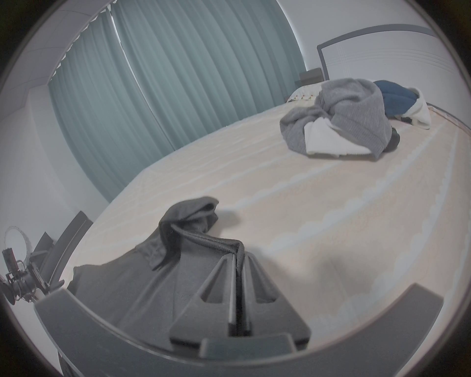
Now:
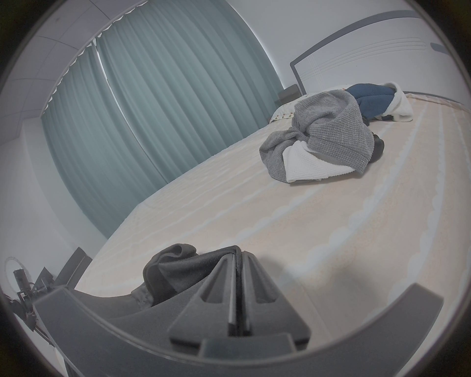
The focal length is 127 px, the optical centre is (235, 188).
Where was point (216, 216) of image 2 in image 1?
[231, 178]
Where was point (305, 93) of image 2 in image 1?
[327, 78]
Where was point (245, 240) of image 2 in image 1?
[263, 198]
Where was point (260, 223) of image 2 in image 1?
[278, 186]
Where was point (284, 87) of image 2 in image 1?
[307, 69]
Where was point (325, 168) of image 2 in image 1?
[345, 145]
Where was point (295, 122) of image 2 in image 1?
[319, 100]
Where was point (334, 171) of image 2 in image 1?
[353, 149]
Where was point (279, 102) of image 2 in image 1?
[299, 83]
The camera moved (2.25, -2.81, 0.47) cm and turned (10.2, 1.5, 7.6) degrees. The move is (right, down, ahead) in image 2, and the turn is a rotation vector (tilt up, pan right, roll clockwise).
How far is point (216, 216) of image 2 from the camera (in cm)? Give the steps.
In image 1: (231, 178)
Lens distortion: small
Without the rotation = (231, 178) rotated by (-10.2, -1.5, -7.6) degrees = (228, 201)
Parallax in y = 201 - 216 = -15 px
Pixels from centre = 201 - 188 = 13 px
Depth = (focal length · move down - pixels from centre · move ahead) / parallax = (127 · (-2.81) - 13 · 0.47) / (-15) = (-356.87 - 6.11) / (-15) = -362.98 / (-15) = 24.2 cm
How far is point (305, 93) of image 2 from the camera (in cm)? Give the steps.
In image 1: (327, 78)
Lens distortion: too large to triangulate
Depth ≈ 95.0 cm
